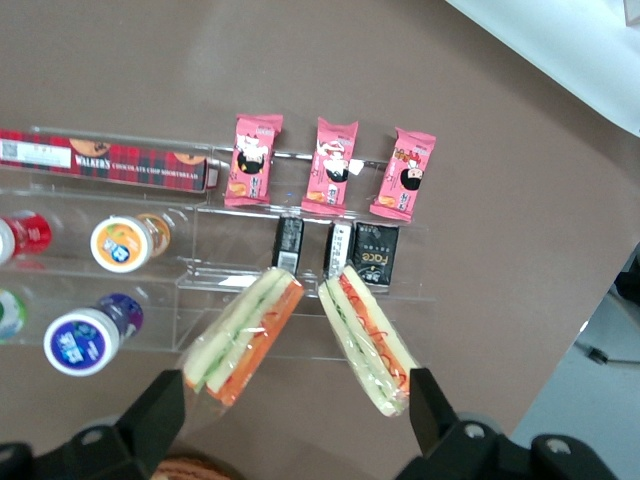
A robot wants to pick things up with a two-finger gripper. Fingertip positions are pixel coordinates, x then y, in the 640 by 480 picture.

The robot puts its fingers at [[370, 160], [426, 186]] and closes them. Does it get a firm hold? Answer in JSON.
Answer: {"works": true}

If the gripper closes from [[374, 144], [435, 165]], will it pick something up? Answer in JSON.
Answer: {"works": true}

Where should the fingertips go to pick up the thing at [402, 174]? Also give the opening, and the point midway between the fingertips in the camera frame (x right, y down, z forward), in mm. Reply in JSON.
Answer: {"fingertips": [[374, 165], [422, 185]], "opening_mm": 74, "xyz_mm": [102, -90, 532]}

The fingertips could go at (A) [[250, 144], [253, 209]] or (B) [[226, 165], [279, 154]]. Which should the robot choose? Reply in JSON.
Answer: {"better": "B", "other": "finger_hits_object"}

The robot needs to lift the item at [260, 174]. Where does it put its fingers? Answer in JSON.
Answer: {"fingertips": [[227, 156], [279, 165]]}

